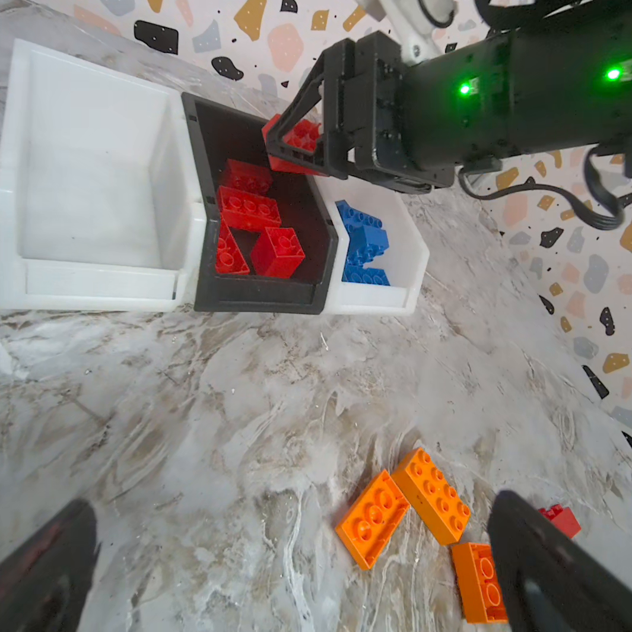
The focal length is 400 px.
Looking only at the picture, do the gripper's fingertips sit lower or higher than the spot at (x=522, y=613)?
higher

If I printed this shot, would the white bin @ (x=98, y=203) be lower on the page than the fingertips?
no

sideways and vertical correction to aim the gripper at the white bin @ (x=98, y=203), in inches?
left by 6, then up by 0

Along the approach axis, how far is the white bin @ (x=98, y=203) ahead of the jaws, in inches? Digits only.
11

